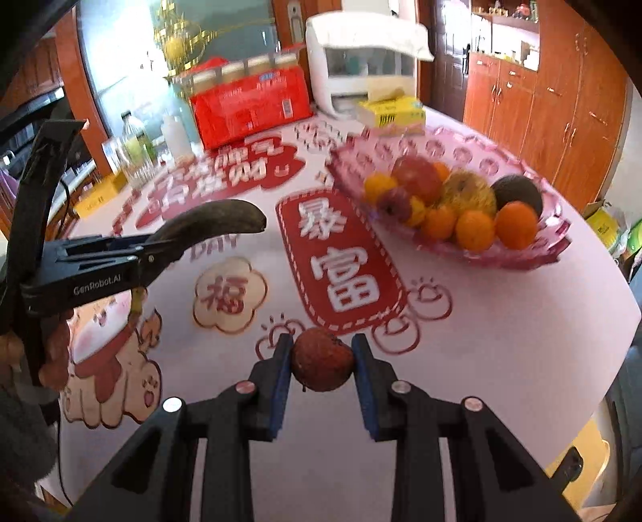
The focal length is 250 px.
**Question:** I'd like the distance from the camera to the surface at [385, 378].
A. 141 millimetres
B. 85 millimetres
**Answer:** B

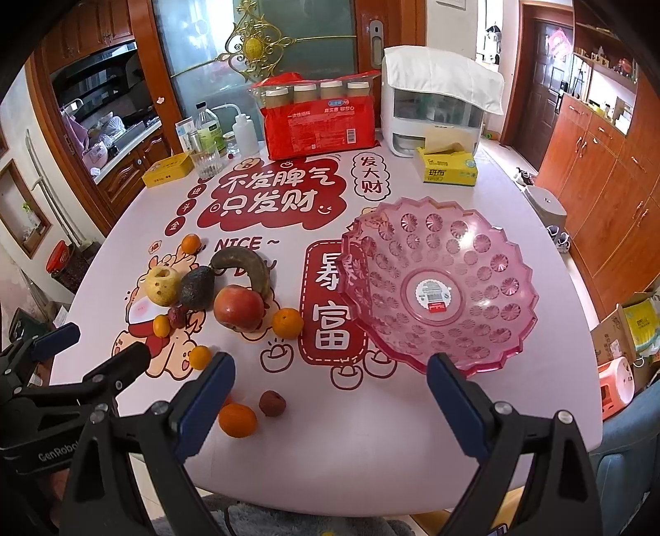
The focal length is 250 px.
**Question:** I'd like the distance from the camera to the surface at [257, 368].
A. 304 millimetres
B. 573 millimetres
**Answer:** A

